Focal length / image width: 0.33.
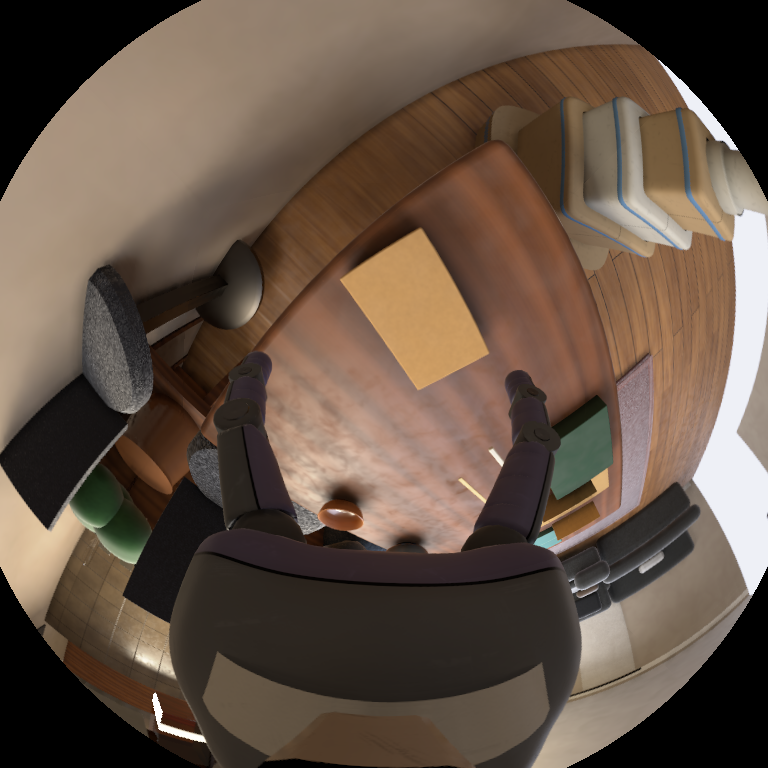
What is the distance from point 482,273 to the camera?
0.216m

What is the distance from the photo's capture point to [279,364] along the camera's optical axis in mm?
277

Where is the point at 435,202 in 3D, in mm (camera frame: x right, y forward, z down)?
(46, 185, -161)

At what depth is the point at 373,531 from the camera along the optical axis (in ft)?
1.546

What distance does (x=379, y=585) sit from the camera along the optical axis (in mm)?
30

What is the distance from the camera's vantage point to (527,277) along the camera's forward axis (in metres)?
0.213

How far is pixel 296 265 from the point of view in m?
0.869

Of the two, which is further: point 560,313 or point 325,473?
point 325,473

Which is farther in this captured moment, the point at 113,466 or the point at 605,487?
the point at 113,466

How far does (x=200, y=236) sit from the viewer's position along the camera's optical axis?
0.479 metres

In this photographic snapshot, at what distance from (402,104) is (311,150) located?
392 mm

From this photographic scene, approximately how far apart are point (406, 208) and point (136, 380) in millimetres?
530

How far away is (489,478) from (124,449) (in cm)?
104.3

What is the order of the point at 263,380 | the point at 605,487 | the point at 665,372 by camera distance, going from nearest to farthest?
1. the point at 263,380
2. the point at 605,487
3. the point at 665,372

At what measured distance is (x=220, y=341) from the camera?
3.418 ft

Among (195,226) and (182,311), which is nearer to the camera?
(195,226)

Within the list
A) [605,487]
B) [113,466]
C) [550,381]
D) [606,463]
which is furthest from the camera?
[113,466]

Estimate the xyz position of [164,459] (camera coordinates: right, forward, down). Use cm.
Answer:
(-67.5, 56.0, 23.2)

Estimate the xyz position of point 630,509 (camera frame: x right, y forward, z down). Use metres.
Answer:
(3.218, 1.934, 1.639)

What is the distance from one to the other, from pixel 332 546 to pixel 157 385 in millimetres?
962

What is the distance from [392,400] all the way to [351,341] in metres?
0.084

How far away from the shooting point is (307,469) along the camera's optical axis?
0.371 metres

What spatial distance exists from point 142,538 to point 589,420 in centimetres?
98.9
